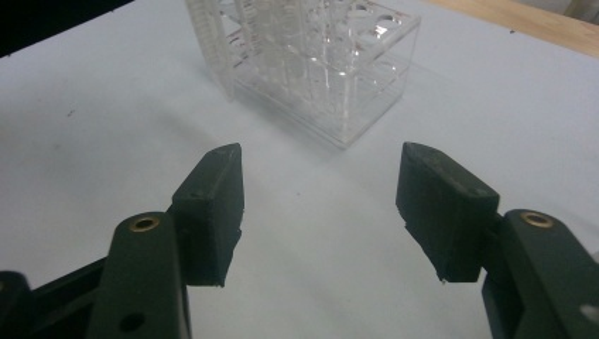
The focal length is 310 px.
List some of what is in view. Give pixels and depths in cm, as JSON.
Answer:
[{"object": "white counter", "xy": [85, 141], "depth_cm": 26.3}]

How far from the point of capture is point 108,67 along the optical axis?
323 mm

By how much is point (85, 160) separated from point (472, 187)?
0.921 feet

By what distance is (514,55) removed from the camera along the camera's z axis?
0.956 ft

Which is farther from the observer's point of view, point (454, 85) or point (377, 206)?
point (454, 85)

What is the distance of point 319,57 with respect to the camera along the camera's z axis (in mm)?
200

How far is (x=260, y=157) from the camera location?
0.242m

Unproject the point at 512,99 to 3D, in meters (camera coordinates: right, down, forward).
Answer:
(0.182, -0.059, 0.260)

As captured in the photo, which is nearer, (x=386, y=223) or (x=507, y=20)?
(x=386, y=223)

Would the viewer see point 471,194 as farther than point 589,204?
No

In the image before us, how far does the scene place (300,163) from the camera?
236mm

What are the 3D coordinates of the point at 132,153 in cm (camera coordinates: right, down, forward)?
(-13.8, -1.3, 25.2)

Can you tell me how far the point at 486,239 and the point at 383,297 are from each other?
11.7 centimetres

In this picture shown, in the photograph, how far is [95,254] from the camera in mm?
203

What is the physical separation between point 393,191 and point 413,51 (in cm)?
16.5

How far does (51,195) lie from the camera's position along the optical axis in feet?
0.764

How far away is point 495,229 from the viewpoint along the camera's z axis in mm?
74

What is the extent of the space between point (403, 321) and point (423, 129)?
0.147 m
